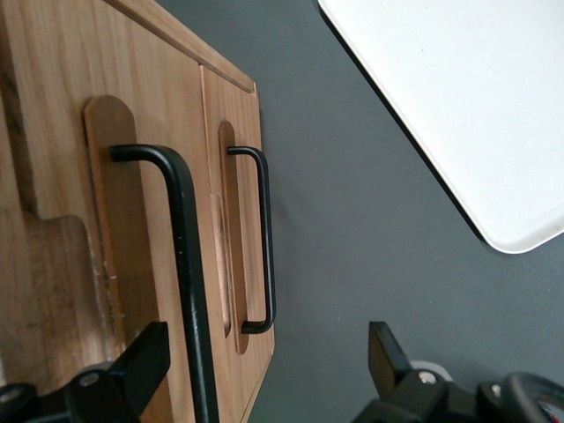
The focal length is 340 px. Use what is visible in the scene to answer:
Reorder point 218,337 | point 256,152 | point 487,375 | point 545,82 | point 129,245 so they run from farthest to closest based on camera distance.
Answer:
point 487,375, point 545,82, point 256,152, point 218,337, point 129,245

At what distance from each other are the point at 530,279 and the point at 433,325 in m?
0.122

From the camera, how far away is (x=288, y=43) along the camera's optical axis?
1.280ft

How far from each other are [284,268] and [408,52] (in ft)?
0.960

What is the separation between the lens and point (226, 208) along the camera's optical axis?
27.8cm

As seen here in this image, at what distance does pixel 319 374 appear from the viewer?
0.460 meters

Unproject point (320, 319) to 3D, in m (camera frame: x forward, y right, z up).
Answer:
(0.446, 0.045, -0.141)

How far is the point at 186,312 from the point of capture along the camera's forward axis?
145mm

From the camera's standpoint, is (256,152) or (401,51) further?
(401,51)

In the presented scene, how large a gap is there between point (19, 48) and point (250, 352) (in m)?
0.305

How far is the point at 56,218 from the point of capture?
11.9 cm

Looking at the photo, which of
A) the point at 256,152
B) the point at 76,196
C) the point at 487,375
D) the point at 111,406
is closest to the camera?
the point at 111,406

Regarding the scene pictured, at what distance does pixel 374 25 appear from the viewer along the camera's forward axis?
0.369 meters

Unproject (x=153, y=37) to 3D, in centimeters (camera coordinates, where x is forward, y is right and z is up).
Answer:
(18.3, -7.2, 9.5)

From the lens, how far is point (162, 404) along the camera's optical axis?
17.0cm

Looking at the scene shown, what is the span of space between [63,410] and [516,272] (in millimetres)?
444

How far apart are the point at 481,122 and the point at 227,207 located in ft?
0.959

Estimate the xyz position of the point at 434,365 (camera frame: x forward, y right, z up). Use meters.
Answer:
(0.424, 0.186, -0.193)

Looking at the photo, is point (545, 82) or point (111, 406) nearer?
point (111, 406)

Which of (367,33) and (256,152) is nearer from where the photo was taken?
(256,152)

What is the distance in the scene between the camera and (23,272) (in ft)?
0.350

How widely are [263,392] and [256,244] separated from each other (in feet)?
0.847

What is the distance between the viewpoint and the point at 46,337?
113 millimetres
